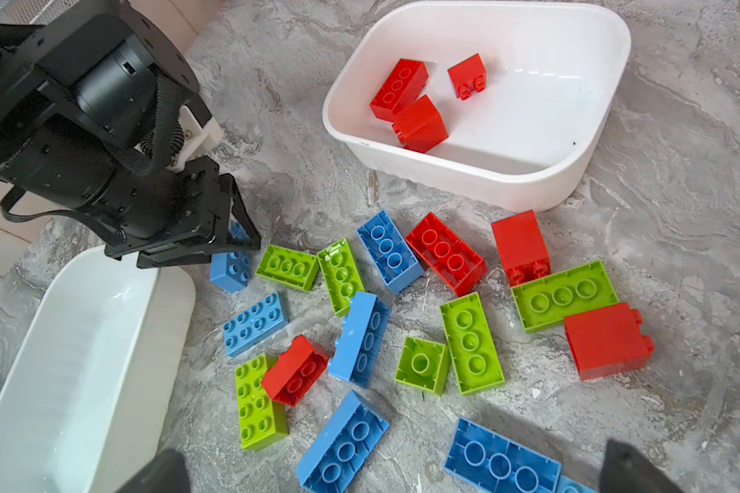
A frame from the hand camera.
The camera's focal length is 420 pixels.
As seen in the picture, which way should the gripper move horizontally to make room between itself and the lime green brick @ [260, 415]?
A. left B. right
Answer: B
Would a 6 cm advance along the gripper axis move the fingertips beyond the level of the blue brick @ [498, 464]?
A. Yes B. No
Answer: B
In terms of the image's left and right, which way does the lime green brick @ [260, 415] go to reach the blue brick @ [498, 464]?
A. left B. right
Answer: B
